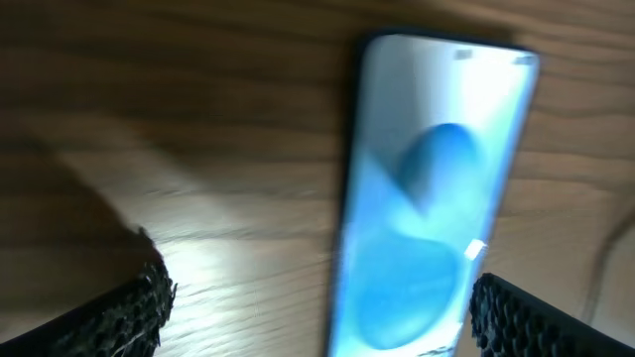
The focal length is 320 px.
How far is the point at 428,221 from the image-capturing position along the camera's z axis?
126 mm

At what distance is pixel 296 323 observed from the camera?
4.93 inches

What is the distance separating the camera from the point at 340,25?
93mm

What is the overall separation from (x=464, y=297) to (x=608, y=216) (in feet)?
0.450

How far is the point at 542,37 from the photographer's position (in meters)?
0.129

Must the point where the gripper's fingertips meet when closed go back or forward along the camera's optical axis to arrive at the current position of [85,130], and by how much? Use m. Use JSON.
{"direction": "back", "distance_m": 0.020}

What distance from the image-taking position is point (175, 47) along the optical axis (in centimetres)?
7.7

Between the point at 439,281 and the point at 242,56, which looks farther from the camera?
the point at 439,281

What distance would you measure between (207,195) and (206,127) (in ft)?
0.066

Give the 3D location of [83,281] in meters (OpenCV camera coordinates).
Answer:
(-0.064, 0.028, 0.087)

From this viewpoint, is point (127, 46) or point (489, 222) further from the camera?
point (489, 222)

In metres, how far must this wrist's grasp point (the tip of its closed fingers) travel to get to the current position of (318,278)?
0.027

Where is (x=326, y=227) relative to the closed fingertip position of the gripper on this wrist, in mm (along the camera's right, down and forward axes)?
(3, -16, 20)

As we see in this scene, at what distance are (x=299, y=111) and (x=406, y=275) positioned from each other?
0.081 metres

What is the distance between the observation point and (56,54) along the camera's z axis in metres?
0.069

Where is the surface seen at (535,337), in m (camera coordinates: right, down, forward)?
(0.048, 0.035, 0.070)

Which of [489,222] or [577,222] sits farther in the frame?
[577,222]

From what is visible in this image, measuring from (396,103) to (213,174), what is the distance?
0.060 m

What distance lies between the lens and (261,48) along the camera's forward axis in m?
0.086

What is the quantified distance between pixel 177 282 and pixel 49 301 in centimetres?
3.1

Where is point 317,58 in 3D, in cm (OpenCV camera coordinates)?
(-0.1, -3.5, 9.3)

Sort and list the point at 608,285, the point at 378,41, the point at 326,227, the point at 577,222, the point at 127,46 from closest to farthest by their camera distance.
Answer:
1. the point at 127,46
2. the point at 378,41
3. the point at 326,227
4. the point at 577,222
5. the point at 608,285

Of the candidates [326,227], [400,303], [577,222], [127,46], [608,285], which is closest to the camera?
[127,46]

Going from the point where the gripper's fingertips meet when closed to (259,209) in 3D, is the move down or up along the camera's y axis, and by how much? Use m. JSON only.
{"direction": "up", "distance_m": 0.024}

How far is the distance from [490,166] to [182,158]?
11.4cm

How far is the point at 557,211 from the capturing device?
0.593 feet

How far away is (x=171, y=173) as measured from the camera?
87mm
